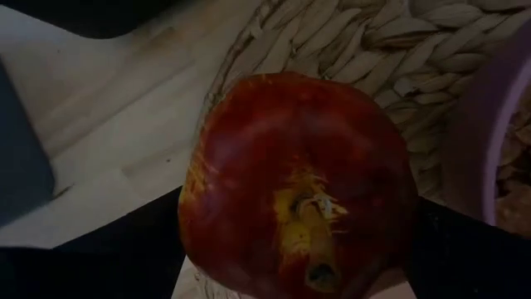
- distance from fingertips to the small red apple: 43 millimeters
